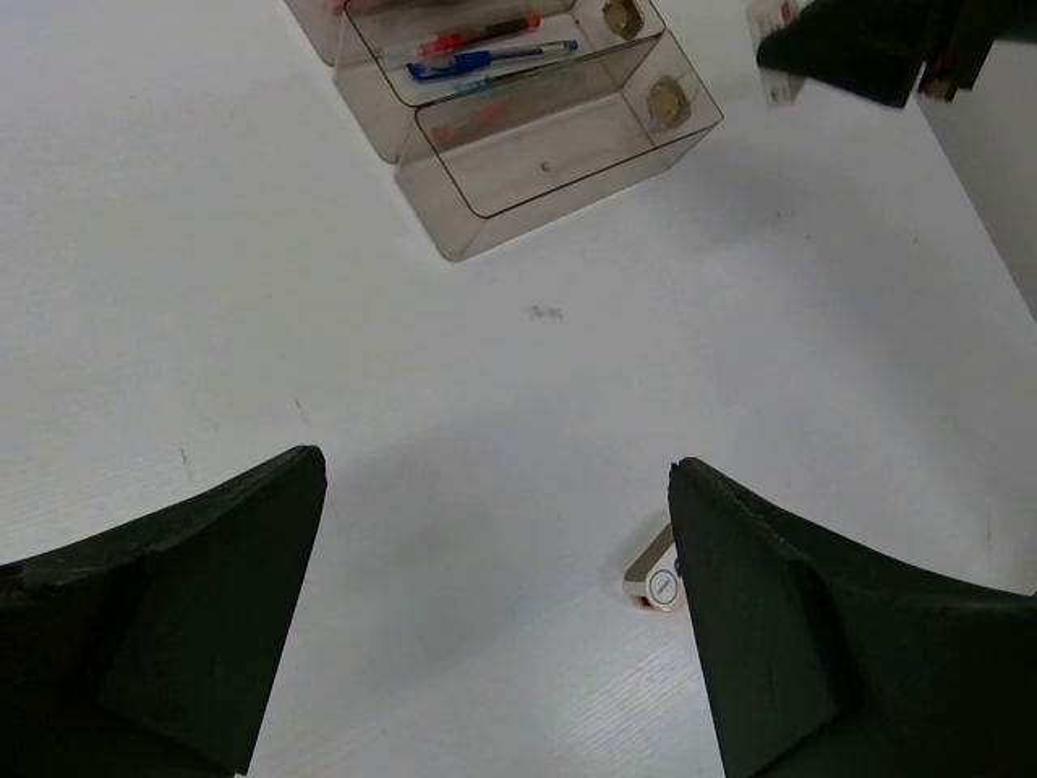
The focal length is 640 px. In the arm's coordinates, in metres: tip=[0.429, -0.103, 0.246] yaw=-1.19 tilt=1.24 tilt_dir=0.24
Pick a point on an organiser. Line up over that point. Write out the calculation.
Organiser: pixel (498, 161)
Where the gripper would land: (353, 550)
Gap right in the picture: about 0.076 m
Gap up in the picture: about 0.274 m
Picture right, in the arm's axes = (cos(yaw), sin(yaw)) = (cos(-1.19), sin(-1.19)) = (0.372, -0.928)
Picture up, in the arm's axes = (-sin(yaw), cos(yaw)) = (0.928, 0.372)
Move = gap right * picture right + gap up * picture up = 0.076 * (0.372, -0.928) + 0.274 * (0.928, 0.372) = (0.283, 0.031) m
New position = tip + move = (0.429, -0.103) + (0.283, 0.031) = (0.712, -0.072) m
Length of the move = sqrt(0.283^2 + 0.031^2) = 0.285 m
Lined up before the move (within 0.02 m)? 0.285 >= 0.02, so no
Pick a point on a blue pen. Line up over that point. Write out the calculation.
Blue pen: pixel (462, 64)
Where the gripper would land: (353, 550)
Gap right in the picture: about 0.043 m
Gap up in the picture: about 0.341 m
Picture right, in the arm's axes = (cos(yaw), sin(yaw)) = (cos(-1.19), sin(-1.19)) = (0.372, -0.928)
Picture up, in the arm's axes = (-sin(yaw), cos(yaw)) = (0.928, 0.372)
Move = gap right * picture right + gap up * picture up = 0.043 * (0.372, -0.928) + 0.341 * (0.928, 0.372) = (0.332, 0.087) m
New position = tip + move = (0.429, -0.103) + (0.332, 0.087) = (0.761, -0.016) m
Length of the move = sqrt(0.332^2 + 0.087^2) = 0.343 m
Lined up before the move (within 0.02 m)? 0.343 >= 0.02, so no
